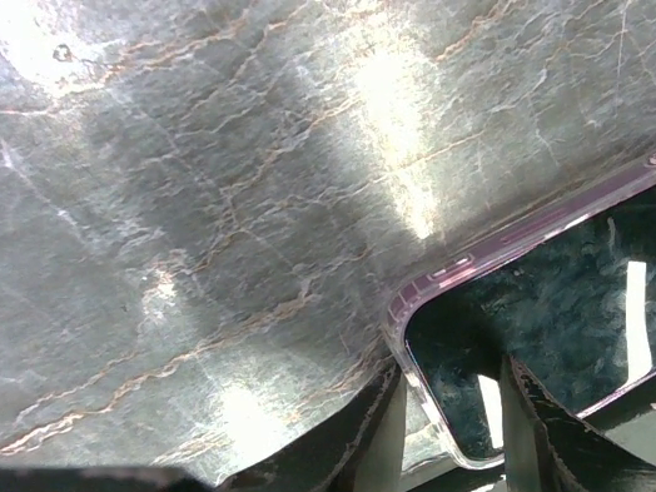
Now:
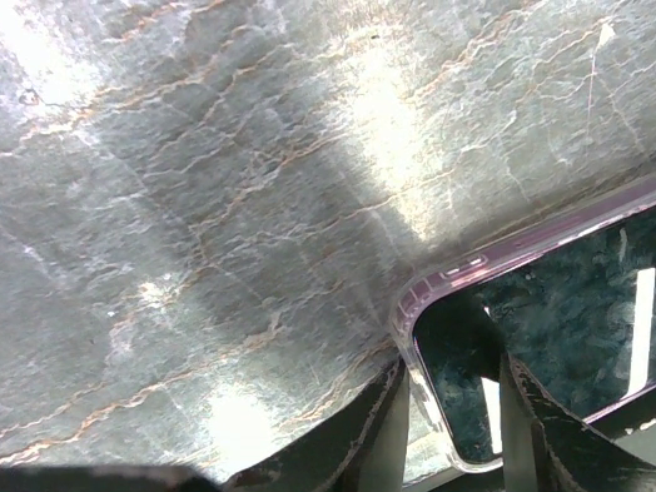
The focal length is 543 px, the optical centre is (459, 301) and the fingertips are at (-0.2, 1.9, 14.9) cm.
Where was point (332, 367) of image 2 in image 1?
[361, 336]
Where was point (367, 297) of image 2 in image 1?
[396, 264]
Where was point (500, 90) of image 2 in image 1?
[531, 47]
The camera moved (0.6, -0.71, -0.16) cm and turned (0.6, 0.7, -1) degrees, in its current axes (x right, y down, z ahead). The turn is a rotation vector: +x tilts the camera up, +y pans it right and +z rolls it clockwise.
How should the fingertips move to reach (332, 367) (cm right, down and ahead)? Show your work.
In image 1: (361, 336)
Lens distortion: small
Corrected for the turn = (361, 336) rotated by (-0.6, -0.7, 1) degrees = (353, 340)
Shift in y = 340 - 367 = -27 px
Pixels from centre = 340 - 301 = 39 px
Depth = (focal length * move down - pixels from centre * move ahead) / shift = (543 * (-0.71) - 39 * (-0.16)) / (-27) = (-385.53 - (-6.24)) / (-27) = -379.29 / (-27) = 14.0 cm
Right of the camera = (x - centre x) * depth / focal length = (332 - 459) * 14.0 / 543 = -3.3 cm
Down from the camera = (y - centre y) * depth / focal length = (367 - 301) * 14.0 / 543 = 1.7 cm
From the fingertips = (right, down, depth) - fingertips = (-3.3, 1.7, 14.0) - (-0.2, 1.9, 14.9) = (-3.1, -0.2, -0.9) cm
Between the fingers? maybe
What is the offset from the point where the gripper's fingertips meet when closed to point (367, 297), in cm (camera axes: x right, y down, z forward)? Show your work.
In image 1: (396, 264)
Lens distortion: small
Corrected for the turn = (396, 264) rotated by (-0.6, -0.7, 1) degrees = (390, 269)
Shift in y = 269 - 297 = -28 px
Pixels from centre = 269 - 301 = -32 px
Depth = (focal length * move down - pixels from centre * move ahead) / shift = (543 * (-0.71) - (-32) * (-0.16)) / (-28) = (-385.53 - 5.12) / (-28) = -390.65 / (-28) = 14.0 cm
Right of the camera = (x - centre x) * depth / focal length = (367 - 459) * 14.0 / 543 = -2.4 cm
Down from the camera = (y - centre y) * depth / focal length = (297 - 301) * 14.0 / 543 = -0.1 cm
From the fingertips = (right, down, depth) - fingertips = (-2.4, -0.1, 14.0) - (-0.2, 1.9, 14.9) = (-2.2, -2.0, -0.9) cm
Between the fingers? no
